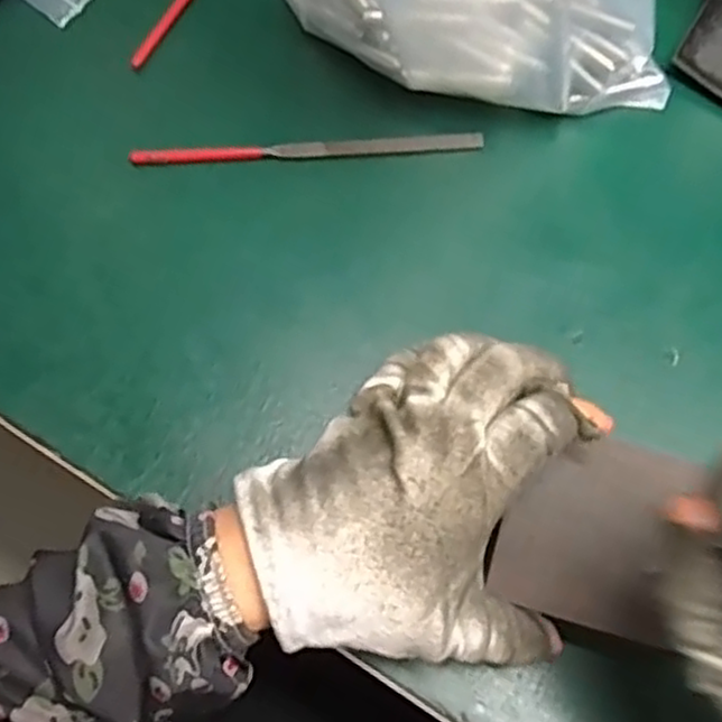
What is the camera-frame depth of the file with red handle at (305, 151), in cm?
35.4
